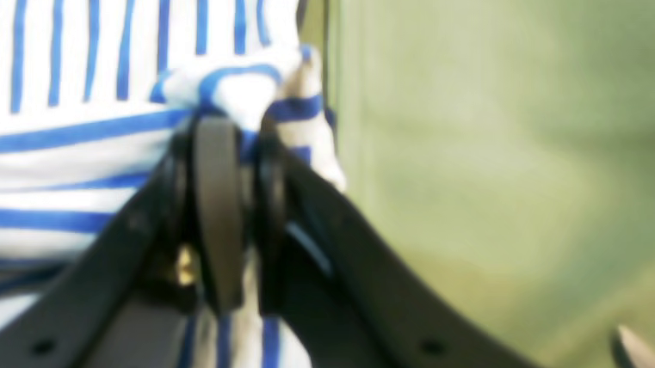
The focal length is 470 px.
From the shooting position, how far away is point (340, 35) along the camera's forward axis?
0.707ft

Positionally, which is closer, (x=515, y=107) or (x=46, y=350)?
(x=46, y=350)

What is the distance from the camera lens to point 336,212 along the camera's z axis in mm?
87

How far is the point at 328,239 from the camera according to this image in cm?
8.1

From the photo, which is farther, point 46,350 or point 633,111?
point 633,111

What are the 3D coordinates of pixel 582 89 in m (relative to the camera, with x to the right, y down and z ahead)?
(0.103, -0.039, 0.217)

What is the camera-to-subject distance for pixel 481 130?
21.1 cm

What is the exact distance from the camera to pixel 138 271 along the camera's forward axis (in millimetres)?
70

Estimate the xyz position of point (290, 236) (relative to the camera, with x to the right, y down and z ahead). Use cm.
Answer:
(-0.8, 1.0, 9.3)

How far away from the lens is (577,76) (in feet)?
0.72

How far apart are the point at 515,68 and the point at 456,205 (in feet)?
0.22

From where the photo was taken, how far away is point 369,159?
0.20 m

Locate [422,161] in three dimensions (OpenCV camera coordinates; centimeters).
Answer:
(3.8, -0.9, 20.6)

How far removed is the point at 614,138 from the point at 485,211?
0.06 m

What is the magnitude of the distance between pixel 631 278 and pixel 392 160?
0.10 metres

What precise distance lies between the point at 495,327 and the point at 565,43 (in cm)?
12.4

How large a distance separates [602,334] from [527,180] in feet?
0.20

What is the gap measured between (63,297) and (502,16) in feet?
0.71

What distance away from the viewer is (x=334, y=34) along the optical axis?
0.706 feet

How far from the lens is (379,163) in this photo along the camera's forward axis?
20.4cm
